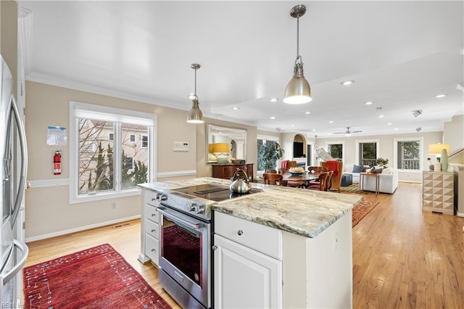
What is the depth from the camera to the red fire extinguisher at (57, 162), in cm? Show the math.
Opposite edges: (57, 150), (57, 175)
Actual span parallel to the image plane ≈ 35.5 cm
Apparent span = 175 - 150 = 25 px
Focal length ≈ 210 px
Distance = focal length * actual span / apparent span = 210 * 35.5 / 25 = 298.2 cm
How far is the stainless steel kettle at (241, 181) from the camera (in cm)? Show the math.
Opposite edges: (240, 168), (240, 194)
Actual span parallel to the image plane ≈ 23.6 cm
Apparent span = 194 - 168 = 26 px
Distance = focal length * actual span / apparent span = 210 * 23.6 / 26 = 190.6 cm
